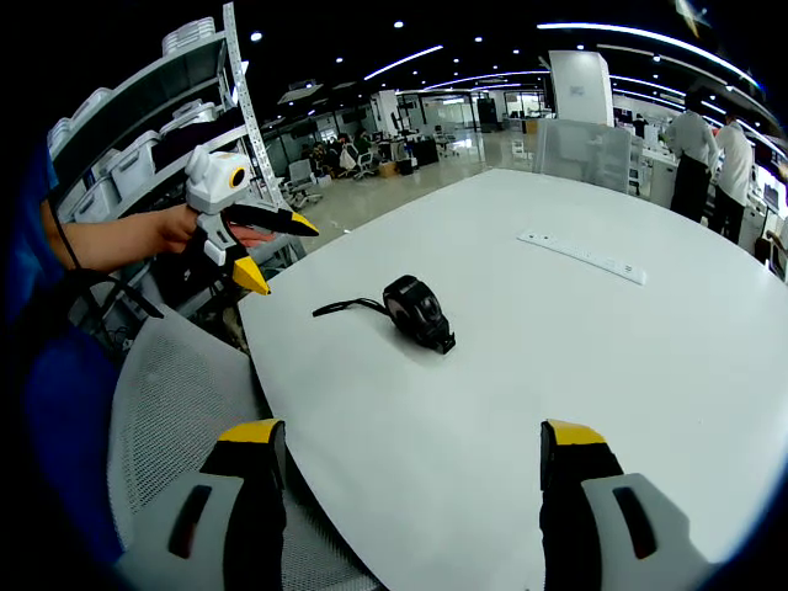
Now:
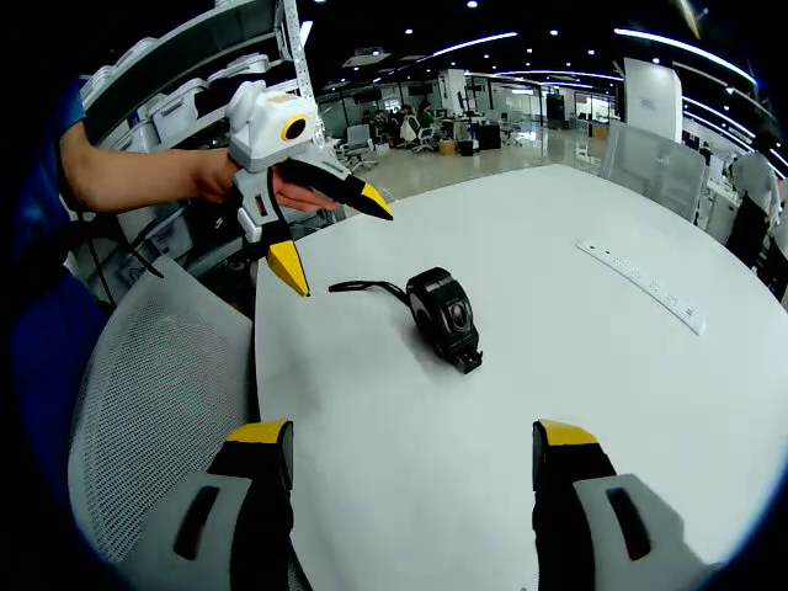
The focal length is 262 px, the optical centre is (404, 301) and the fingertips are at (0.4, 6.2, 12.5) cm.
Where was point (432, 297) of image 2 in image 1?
[406, 297]
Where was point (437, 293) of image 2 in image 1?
[409, 294]
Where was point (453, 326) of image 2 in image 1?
[427, 316]
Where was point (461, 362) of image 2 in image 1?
[439, 345]
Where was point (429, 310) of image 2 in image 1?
[405, 309]
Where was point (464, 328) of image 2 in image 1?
[436, 316]
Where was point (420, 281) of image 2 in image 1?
[394, 288]
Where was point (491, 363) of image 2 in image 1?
[465, 346]
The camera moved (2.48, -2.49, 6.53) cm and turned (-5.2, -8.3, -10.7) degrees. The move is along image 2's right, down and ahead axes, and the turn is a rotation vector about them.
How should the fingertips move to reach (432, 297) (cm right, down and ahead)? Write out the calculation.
In image 1: (406, 297)
Lens distortion: small
Corrected for the turn = (406, 297) rotated by (5.2, 8.3, 10.7) degrees = (447, 277)
Parallax in y = 277 − 297 = -20 px
Pixels from centre = 277 − 301 = -24 px
Depth = (focal length × move down − pixels from centre × move ahead) / parallax = (262 × (-2.49) − (-24) × 6.53) / (-20) = (-652.38 − (-156.72)) / (-20) = -495.66 / (-20) = 24.8 cm
Right of the camera = (x − centre x) × depth / focal length = (432 − 404) × 24.8 / 262 = 2.7 cm
Down from the camera = (y − centre y) × depth / focal length = (297 − 301) × 24.8 / 262 = -0.4 cm
From the fingertips = (right, down, depth) − fingertips = (2.7, -0.4, 24.8) − (0.4, 6.2, 12.5) = (2.3, -6.6, 12.3) cm
Between the fingers? no
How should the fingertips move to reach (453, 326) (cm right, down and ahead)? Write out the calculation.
In image 1: (427, 316)
Lens distortion: small
Corrected for the turn = (427, 316) rotated by (5.2, 8.3, 10.7) degrees = (465, 300)
Parallax in y = 300 − 326 = -26 px
Pixels from centre = 300 − 301 = -1 px
Depth = (focal length × move down − pixels from centre × move ahead) / parallax = (262 × (-2.49) − (-1) × 6.53) / (-26) = (-652.38 − (-6.53)) / (-26) = -645.85 / (-26) = 24.8 cm
Right of the camera = (x − centre x) × depth / focal length = (453 − 404) × 24.8 / 262 = 4.6 cm
Down from the camera = (y − centre y) × depth / focal length = (326 − 301) × 24.8 / 262 = 2.4 cm
From the fingertips = (right, down, depth) − fingertips = (4.6, 2.4, 24.8) − (0.4, 6.2, 12.5) = (4.2, -3.8, 12.3) cm
Between the fingers? no
